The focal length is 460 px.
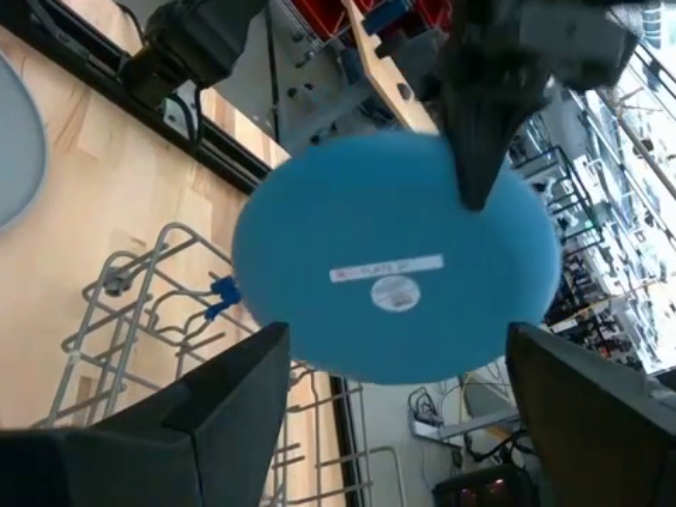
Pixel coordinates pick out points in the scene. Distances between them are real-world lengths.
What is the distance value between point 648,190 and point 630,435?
5399 millimetres

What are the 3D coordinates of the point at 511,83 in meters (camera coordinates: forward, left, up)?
(0.252, -0.098, 0.095)

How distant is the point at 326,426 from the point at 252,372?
0.580 meters

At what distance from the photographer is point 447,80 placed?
0.274 meters

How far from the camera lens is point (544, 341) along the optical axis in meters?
0.089

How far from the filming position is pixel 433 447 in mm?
2622

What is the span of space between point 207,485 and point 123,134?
551mm

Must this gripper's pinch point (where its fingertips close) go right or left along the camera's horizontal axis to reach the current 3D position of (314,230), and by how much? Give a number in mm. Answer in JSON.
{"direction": "left", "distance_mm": 30}

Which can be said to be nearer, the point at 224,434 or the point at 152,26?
the point at 224,434

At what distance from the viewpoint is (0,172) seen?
391 mm

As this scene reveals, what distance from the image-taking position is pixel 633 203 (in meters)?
4.491

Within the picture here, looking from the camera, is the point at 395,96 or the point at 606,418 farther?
the point at 395,96

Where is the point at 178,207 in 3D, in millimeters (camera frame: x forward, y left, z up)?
(556, 192, 55)

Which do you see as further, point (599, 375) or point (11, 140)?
point (11, 140)

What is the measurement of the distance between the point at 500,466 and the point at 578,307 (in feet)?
9.291

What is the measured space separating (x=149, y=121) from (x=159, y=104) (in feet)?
0.081

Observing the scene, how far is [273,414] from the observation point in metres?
0.091

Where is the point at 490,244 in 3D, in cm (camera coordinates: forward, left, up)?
(31.3, -10.6, 0.6)

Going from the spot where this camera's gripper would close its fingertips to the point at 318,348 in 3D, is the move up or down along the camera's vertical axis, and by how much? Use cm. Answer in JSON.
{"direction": "down", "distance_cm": 5.7}

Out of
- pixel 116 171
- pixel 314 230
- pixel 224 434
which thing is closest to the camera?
pixel 224 434

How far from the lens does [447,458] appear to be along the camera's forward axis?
8.914ft

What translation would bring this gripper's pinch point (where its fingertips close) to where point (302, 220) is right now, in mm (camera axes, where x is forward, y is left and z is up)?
(207, 39, 42)

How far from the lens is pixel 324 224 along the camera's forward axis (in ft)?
1.034

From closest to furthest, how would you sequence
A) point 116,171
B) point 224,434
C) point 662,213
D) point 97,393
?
point 224,434 < point 97,393 < point 116,171 < point 662,213

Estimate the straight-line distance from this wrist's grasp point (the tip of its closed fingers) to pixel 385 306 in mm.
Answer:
238

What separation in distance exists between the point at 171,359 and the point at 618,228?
16.761 feet

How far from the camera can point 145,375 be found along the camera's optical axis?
418 mm
